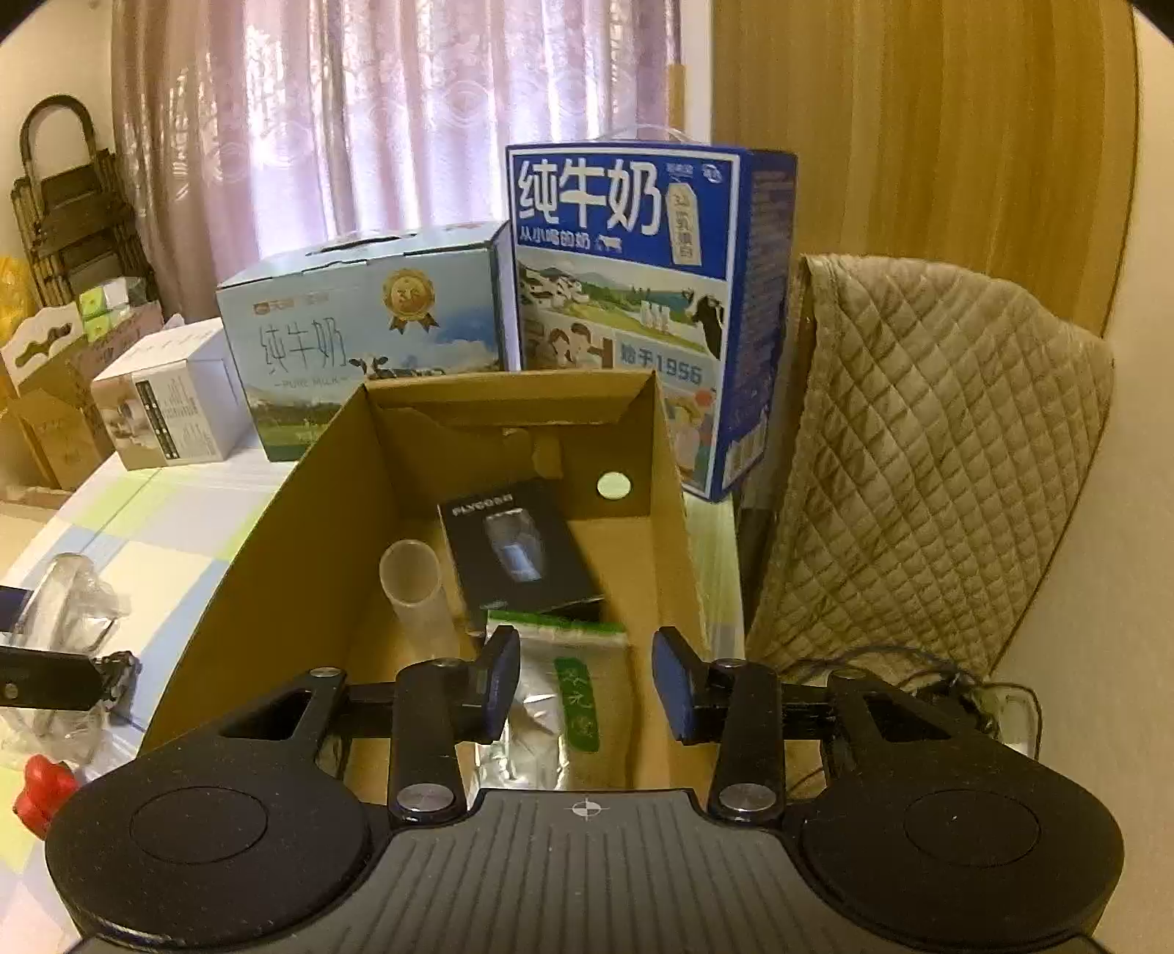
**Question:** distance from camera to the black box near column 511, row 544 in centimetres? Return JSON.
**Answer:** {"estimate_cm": 35}

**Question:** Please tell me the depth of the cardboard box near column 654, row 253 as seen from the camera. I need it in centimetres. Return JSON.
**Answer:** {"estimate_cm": 36}

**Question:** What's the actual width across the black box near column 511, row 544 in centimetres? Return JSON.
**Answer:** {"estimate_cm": 8}

